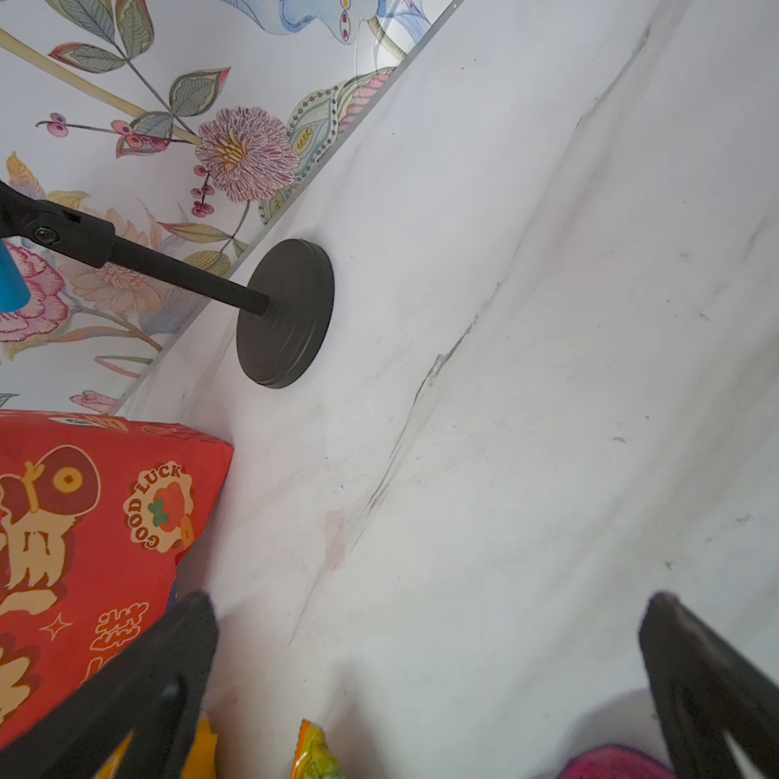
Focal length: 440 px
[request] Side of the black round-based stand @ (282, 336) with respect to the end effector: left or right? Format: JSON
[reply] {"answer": "left"}
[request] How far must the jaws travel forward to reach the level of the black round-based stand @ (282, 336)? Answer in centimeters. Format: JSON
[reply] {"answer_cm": 24.3}
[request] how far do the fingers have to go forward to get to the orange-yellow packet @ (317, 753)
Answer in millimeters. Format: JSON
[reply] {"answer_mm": 49}
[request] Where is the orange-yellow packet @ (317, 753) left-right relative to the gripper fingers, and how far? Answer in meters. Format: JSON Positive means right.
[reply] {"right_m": -0.050}
